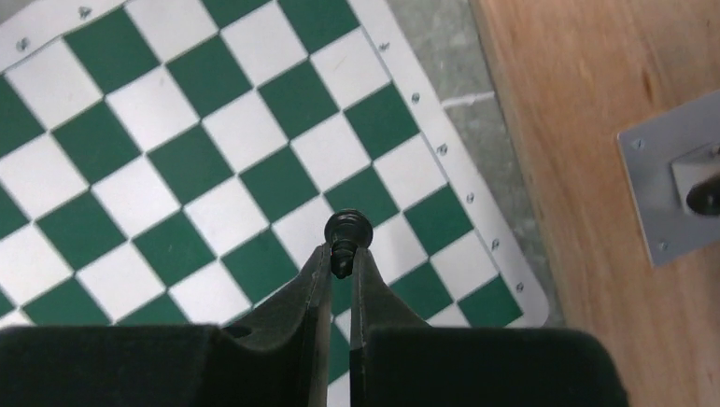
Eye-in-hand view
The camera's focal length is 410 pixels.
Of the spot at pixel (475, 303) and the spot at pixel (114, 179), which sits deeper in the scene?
the spot at pixel (475, 303)

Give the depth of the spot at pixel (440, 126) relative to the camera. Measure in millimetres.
258 millimetres

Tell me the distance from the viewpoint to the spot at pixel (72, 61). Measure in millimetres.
222 millimetres

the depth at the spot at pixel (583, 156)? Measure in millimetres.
265 millimetres

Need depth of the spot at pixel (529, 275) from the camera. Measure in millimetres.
282 millimetres

